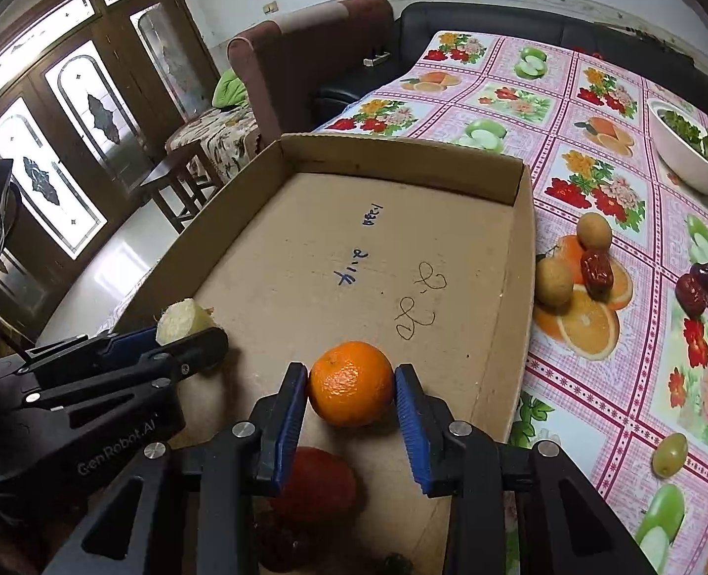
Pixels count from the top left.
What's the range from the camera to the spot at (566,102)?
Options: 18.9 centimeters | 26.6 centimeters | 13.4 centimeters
26.6 centimeters

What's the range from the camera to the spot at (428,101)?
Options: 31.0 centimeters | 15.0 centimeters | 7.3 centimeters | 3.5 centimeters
31.0 centimeters

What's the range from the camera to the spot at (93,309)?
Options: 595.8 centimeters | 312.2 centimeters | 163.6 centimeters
163.6 centimeters

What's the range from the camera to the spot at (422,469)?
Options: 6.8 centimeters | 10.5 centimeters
6.8 centimeters

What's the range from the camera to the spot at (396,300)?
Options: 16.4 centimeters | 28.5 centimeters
16.4 centimeters

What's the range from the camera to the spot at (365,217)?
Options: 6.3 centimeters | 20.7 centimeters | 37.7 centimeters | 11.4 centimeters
20.7 centimeters

